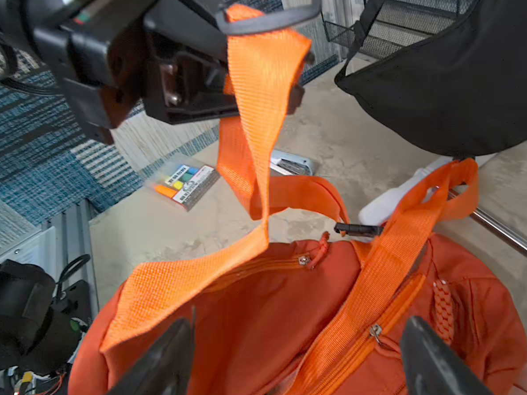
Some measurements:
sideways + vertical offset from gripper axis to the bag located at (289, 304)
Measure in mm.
Move the gripper 12 mm to the left and 201 mm down.
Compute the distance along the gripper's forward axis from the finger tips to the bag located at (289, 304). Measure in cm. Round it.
About 18 cm, forward only.
